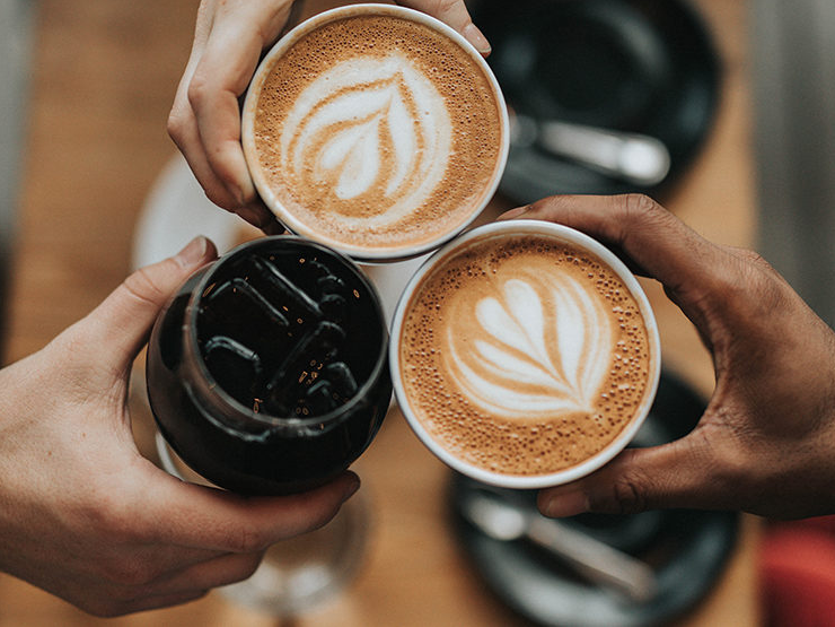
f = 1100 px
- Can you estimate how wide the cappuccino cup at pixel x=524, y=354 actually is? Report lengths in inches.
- Just about 3.9 inches.
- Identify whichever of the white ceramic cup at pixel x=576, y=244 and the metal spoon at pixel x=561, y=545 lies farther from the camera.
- It would be the metal spoon.
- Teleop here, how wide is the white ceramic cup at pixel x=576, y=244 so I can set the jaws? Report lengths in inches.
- About 3.8 inches.
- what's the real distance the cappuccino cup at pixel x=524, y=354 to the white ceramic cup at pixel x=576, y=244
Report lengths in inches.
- approx 1.8 inches
